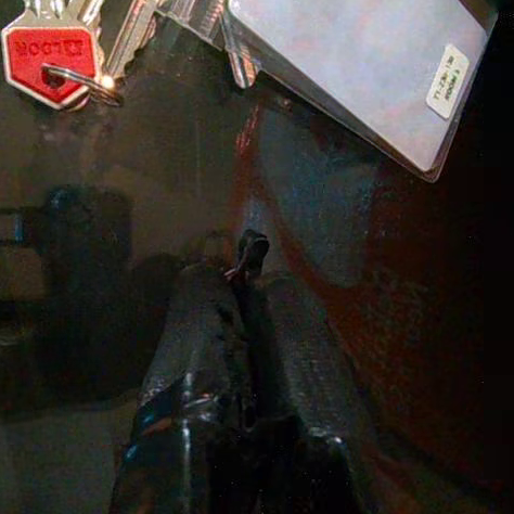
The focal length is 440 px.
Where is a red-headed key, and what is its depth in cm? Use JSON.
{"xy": [46, 36], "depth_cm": 9.8}
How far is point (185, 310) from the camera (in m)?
0.079
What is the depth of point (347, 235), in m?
0.140
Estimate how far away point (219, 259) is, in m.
0.121
